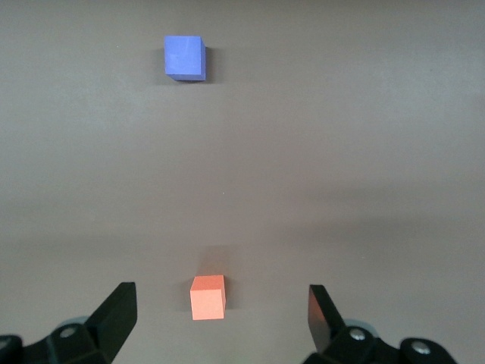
Approach-axis distance from fingertips to the blue block at pixel <184, 49>, please.
(A) 17.2 centimetres
(B) 65.2 centimetres
(C) 8.9 centimetres
(D) 33.5 centimetres
(D)
Tell me the horizontal and vertical moves to align the end effector with the blue block at pixel <184, 49>.
(A) 8.2 centimetres left / 23.7 centimetres down
(B) 8.2 centimetres right / 23.7 centimetres down
(C) 8.2 centimetres left / 23.7 centimetres up
(D) 8.2 centimetres right / 23.7 centimetres up
(C)
